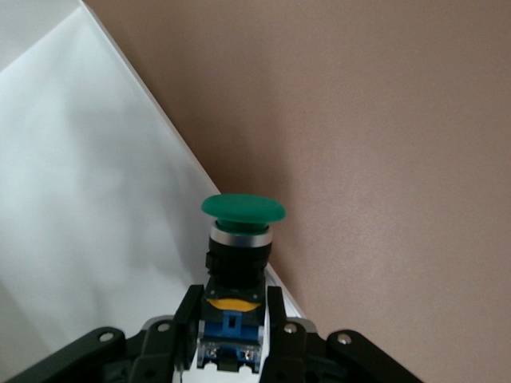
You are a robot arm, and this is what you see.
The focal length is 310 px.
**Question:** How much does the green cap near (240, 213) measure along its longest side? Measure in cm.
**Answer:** 3.8

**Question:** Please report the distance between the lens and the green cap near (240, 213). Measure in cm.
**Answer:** 13.6

